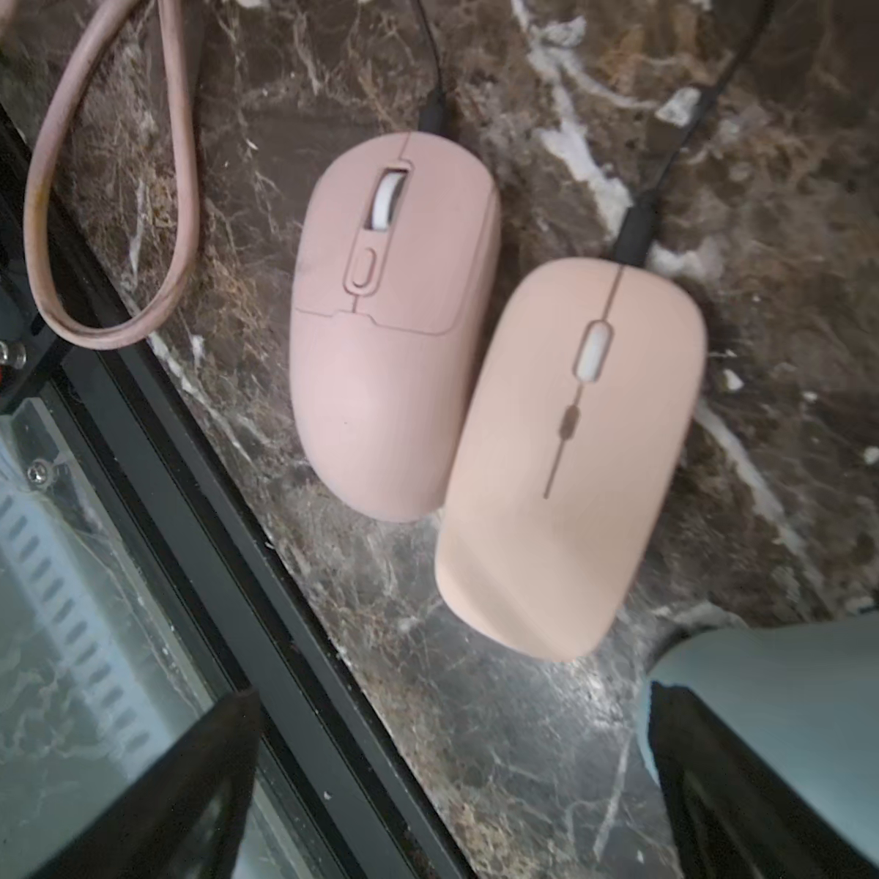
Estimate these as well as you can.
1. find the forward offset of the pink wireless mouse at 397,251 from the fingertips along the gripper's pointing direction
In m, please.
0.075 meters
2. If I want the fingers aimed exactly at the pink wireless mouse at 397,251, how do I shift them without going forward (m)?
0.017 meters left and 0.070 meters up
